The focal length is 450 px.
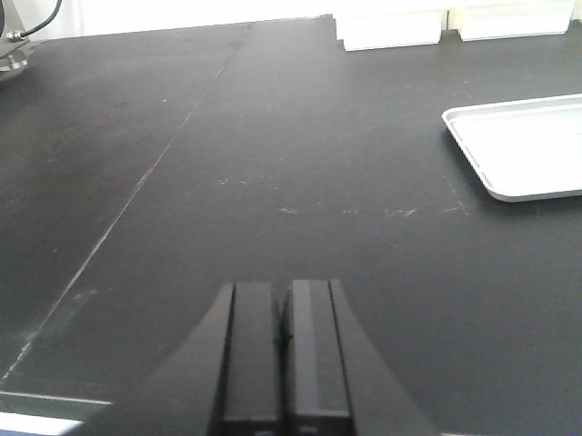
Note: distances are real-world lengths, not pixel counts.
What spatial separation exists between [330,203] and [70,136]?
35.3 centimetres

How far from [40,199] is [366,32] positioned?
17.98 inches

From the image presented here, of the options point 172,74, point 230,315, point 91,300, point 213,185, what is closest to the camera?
point 230,315

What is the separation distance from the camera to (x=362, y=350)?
0.283 ft

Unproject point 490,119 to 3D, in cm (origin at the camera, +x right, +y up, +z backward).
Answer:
(19.2, 7.2, -41.4)

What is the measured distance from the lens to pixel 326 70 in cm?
59.9

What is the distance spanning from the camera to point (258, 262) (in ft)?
1.031

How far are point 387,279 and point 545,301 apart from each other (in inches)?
3.47

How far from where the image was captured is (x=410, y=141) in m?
0.418

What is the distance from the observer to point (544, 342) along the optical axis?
240mm

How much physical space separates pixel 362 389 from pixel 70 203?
1.310ft

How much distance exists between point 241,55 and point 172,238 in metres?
0.434

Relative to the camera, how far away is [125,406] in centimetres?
6.8

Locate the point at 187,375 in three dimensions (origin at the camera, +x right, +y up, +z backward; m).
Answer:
(-0.016, -0.030, -0.077)

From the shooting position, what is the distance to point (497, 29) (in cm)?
60.0

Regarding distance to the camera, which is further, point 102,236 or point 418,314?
point 102,236

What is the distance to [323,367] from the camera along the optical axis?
0.267 feet

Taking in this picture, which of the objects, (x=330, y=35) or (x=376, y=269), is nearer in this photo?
(x=376, y=269)

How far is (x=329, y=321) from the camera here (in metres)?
0.095

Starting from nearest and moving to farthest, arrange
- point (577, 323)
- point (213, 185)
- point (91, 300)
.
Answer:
point (577, 323), point (91, 300), point (213, 185)

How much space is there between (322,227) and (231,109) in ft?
0.859

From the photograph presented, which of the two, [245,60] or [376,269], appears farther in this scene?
[245,60]

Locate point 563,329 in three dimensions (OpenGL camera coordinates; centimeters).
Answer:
(15.3, -7.1, -24.5)
